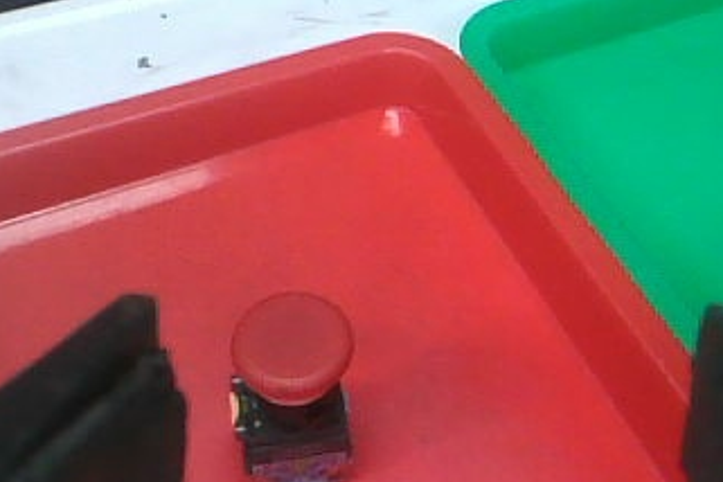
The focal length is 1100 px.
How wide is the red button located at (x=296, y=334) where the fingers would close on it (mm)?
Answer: Roughly 37 mm
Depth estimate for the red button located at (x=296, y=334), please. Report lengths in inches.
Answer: Roughly 13.7 in
